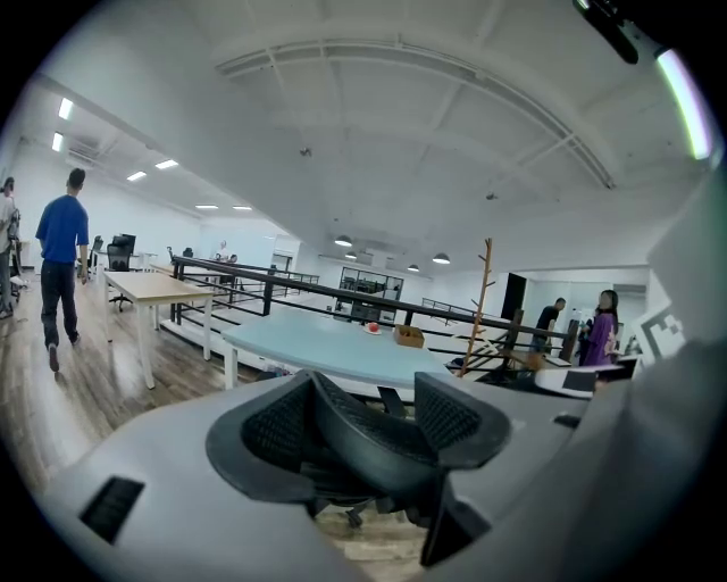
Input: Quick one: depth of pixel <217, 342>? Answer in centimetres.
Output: 169.2 centimetres
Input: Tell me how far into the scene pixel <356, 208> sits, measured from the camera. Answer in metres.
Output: 5.074 metres
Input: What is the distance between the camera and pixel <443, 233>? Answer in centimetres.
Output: 535.5 centimetres
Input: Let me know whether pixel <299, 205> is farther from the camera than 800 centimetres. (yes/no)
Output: no
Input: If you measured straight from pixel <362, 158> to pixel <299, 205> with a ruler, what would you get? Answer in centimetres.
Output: 218.3 centimetres
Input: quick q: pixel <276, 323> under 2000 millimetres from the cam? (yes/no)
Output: yes
